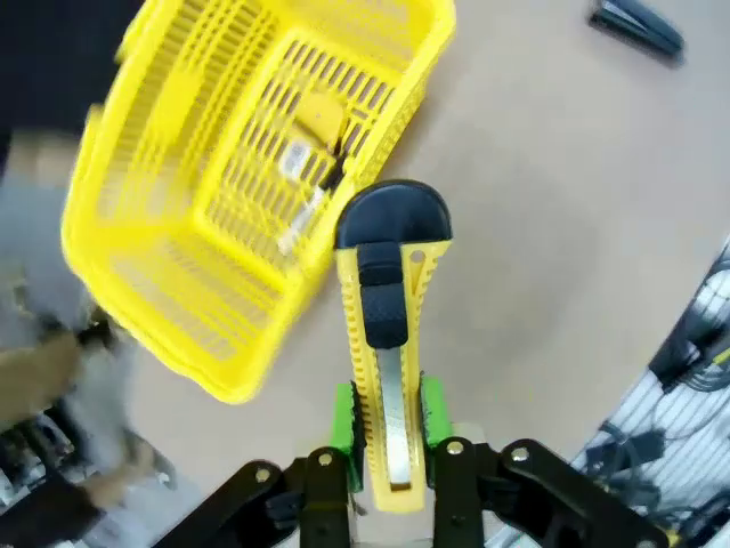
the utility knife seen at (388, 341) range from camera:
12.6cm
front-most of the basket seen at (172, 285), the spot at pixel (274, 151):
the basket seen at (172, 285)
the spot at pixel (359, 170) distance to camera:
25.7cm
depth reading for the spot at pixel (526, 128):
39.3cm
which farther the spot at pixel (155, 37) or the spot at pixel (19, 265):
the spot at pixel (19, 265)
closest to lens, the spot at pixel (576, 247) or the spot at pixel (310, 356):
the spot at pixel (576, 247)
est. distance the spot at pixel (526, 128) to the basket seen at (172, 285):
40.4cm
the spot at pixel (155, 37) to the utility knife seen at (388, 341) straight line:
34.7cm
